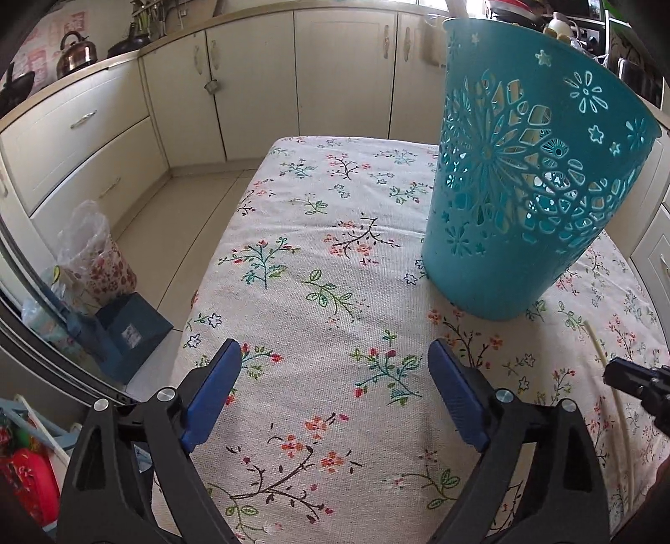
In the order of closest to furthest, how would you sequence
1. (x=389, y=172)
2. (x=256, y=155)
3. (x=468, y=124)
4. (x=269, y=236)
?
(x=468, y=124), (x=269, y=236), (x=389, y=172), (x=256, y=155)

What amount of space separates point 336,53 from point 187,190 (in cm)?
89.7

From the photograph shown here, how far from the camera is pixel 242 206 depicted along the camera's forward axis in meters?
0.21

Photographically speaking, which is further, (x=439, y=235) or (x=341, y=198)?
(x=341, y=198)

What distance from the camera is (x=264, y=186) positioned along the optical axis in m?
0.23

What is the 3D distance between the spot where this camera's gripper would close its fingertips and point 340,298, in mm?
32

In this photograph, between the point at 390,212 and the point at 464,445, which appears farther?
the point at 390,212

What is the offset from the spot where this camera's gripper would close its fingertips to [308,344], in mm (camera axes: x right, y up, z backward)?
(-13, -5, -6)

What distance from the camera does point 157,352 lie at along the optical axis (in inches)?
21.71

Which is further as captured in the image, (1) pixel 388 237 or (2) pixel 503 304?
(1) pixel 388 237

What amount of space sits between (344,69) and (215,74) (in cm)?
52.3

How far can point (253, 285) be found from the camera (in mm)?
161

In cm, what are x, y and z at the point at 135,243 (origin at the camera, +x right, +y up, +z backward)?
(-82.2, 11.9, -83.1)

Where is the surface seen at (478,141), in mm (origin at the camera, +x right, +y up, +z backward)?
(63, 57, -88)

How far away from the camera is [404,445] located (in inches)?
3.91

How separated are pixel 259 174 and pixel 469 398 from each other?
264 mm

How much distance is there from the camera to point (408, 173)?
0.26 metres

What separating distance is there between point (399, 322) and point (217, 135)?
119.0 cm

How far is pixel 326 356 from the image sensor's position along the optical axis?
0.432 feet

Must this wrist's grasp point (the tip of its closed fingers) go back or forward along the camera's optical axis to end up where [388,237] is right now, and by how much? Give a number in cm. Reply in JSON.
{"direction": "forward", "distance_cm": 6.4}

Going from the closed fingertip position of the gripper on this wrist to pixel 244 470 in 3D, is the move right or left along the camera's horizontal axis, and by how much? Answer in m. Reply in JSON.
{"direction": "left", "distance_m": 0.041}

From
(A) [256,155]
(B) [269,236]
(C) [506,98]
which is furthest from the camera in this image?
(A) [256,155]

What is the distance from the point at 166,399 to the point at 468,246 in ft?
0.49

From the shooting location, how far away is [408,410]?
112mm

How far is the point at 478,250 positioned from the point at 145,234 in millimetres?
1146

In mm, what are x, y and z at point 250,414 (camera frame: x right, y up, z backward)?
(-41, -70, -108)

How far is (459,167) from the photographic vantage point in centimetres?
10.8
